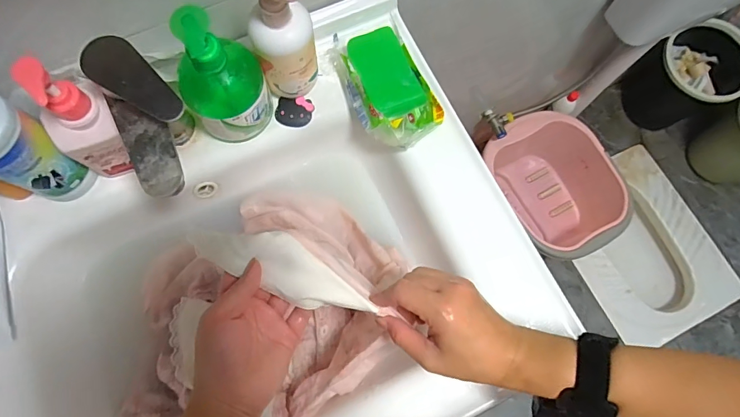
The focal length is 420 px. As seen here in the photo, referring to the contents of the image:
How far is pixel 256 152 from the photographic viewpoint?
0.508 metres

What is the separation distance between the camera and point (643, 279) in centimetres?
136.2

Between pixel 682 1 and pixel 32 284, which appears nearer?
pixel 32 284

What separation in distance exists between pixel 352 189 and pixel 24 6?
1.207ft

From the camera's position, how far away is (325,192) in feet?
1.771

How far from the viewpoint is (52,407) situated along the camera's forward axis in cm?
42.5

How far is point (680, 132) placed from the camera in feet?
4.845

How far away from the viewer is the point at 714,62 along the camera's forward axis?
1.336 m

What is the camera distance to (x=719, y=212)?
4.374 ft

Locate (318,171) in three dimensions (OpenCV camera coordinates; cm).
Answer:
(-6.5, -4.6, 53.3)

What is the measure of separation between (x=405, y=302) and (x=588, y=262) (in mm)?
1140

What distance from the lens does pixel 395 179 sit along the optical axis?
50.1cm

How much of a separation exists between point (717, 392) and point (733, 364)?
0.098 ft

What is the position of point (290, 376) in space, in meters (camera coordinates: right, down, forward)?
(-0.085, 0.180, 0.449)

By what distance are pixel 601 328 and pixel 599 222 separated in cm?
31.2

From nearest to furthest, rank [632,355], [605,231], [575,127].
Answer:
1. [632,355]
2. [605,231]
3. [575,127]

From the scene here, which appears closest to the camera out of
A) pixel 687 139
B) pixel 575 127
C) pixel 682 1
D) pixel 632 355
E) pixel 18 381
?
pixel 632 355

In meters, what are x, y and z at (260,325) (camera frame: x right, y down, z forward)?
(-0.090, 0.097, 0.346)

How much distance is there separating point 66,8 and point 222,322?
334 millimetres

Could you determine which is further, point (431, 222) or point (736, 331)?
point (736, 331)

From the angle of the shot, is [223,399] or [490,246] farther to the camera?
[490,246]

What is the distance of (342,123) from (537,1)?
0.878 m

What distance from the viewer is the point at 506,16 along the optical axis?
118.6cm
